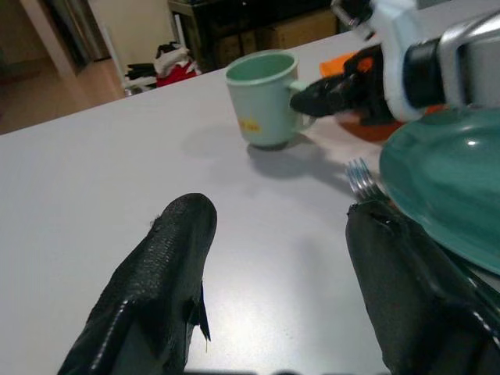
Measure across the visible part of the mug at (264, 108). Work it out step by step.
Physical span ≈ 11.9 cm
Edge pixels: (260, 52), (268, 147)
Span in the image = √((268 − 260)² + (147 − 52)²) = 95 px
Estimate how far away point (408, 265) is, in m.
0.066
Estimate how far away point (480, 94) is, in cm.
19.1
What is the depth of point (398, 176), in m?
0.279
